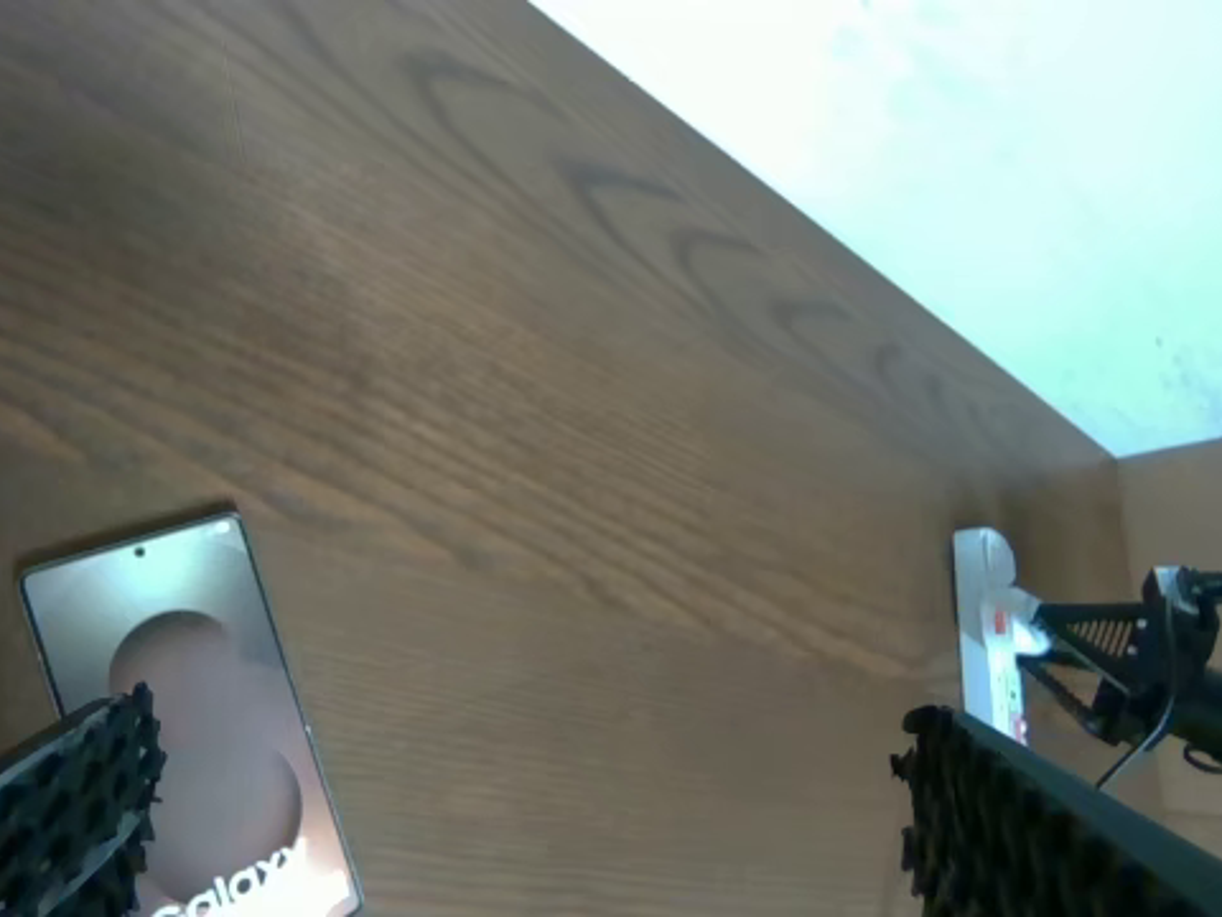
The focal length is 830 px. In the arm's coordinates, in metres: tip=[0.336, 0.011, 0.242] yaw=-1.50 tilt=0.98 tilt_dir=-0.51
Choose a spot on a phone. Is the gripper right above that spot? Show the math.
Phone: at (148, 607)
Going straight down, the gripper lands at: (79, 732)
Gap right in the image ≈ 0.016 m
Gap up in the image ≈ 0.045 m
Image right, in the arm's axes = (cos(yaw), sin(yaw)) = (cos(-1.50), sin(-1.50)) = (0.071, -0.997)
Image up, in the arm's axes = (-sin(yaw), cos(yaw)) = (0.997, 0.071)
Move = gap right · image right + gap up · image up = 0.016 · (0.071, -0.997) + 0.045 · (0.997, 0.071) = (0.046, -0.013) m
Goal = tip + move = (0.336, 0.011) + (0.046, -0.013) = (0.382, -0.002) m
Length of the move = √(0.046² + (-0.013)²) = 0.048 m
Lined up (within 0.02 m)? 0.048 ≥ 0.02, so no
